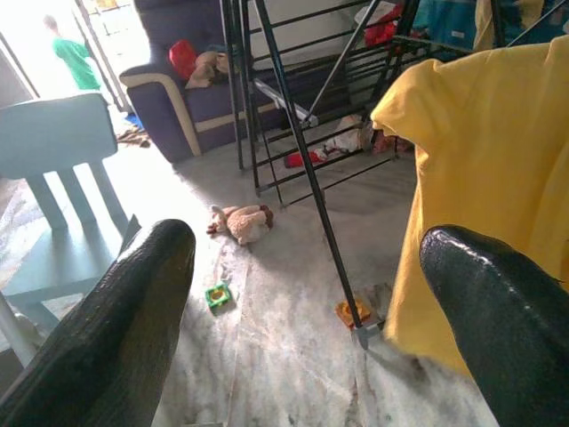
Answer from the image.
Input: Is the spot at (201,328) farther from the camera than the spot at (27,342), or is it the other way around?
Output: the spot at (201,328)
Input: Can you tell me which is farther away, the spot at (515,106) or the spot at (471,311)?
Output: the spot at (515,106)
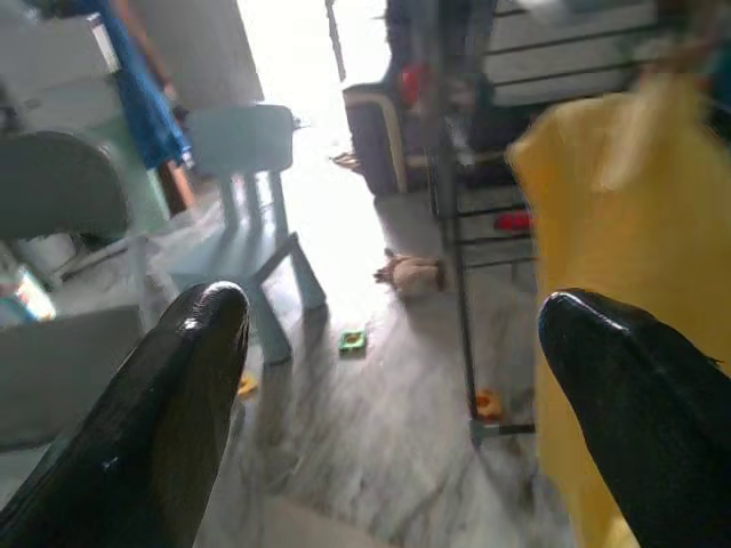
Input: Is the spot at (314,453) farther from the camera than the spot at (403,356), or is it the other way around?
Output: the spot at (403,356)
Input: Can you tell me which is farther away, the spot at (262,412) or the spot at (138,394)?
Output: the spot at (262,412)
